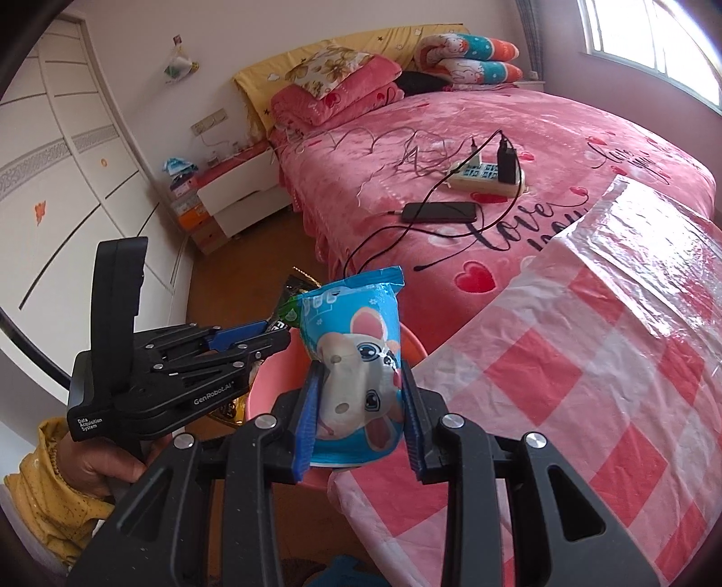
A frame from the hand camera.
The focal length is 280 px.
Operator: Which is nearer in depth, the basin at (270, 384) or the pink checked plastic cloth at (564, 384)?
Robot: Should be the pink checked plastic cloth.
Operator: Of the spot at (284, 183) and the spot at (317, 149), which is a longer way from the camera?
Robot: My answer is the spot at (284, 183).
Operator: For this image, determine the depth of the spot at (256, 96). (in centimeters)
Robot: The depth is 132.1 cm.
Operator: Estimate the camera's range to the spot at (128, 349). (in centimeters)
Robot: The camera is 10.4 cm from the spot at (128, 349).
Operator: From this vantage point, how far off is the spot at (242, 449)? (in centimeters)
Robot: It's 6.2 cm away.
